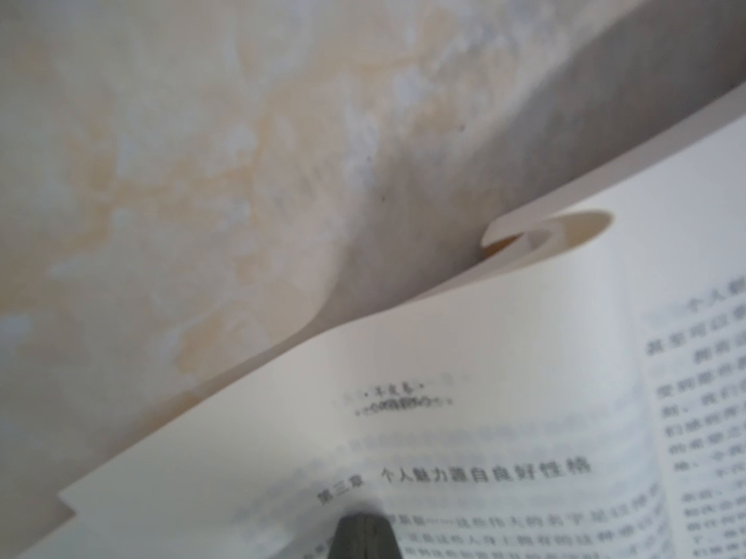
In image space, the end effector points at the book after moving up.
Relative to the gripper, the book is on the right.
